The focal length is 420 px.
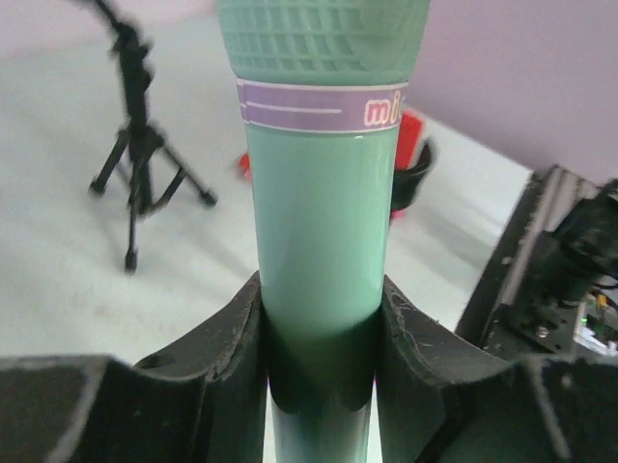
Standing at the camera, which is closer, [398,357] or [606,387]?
[606,387]

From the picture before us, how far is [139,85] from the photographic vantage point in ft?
1.101

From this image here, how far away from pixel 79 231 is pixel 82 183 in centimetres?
7.2

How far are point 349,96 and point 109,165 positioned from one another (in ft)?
1.313

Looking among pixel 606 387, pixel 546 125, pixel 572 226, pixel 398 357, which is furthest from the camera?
pixel 546 125

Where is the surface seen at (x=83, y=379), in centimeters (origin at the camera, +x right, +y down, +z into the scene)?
(-2.0, 1.3, 3.7)

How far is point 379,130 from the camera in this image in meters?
0.085

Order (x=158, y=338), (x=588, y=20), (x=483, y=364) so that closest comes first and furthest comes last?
(x=483, y=364) → (x=158, y=338) → (x=588, y=20)

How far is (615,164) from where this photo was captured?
643 millimetres

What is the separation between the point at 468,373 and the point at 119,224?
439 millimetres

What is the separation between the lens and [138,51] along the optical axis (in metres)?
0.312

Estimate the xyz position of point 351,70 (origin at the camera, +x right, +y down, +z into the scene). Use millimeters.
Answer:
(8, -30, 76)

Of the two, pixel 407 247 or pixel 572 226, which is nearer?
pixel 572 226

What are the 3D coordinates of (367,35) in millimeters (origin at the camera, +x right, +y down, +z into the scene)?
(10, -35, 73)

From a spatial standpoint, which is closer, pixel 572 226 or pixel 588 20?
pixel 572 226

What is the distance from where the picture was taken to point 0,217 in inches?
16.49

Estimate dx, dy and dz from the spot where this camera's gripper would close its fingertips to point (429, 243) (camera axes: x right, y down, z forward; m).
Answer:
(0.141, -0.003, 0.354)

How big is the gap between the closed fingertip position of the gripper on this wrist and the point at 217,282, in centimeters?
28.0

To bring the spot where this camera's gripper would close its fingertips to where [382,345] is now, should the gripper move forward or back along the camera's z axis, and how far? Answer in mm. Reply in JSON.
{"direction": "back", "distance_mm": 37}

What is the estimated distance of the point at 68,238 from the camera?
0.416m

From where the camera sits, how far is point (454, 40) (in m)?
0.683

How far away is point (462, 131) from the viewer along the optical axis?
0.757 metres

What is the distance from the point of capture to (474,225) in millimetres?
546

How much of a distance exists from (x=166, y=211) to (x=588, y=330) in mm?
492

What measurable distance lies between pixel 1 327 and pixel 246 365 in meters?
0.354

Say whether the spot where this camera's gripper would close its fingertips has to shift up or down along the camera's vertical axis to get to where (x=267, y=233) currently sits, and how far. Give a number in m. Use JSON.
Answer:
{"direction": "up", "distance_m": 0.018}
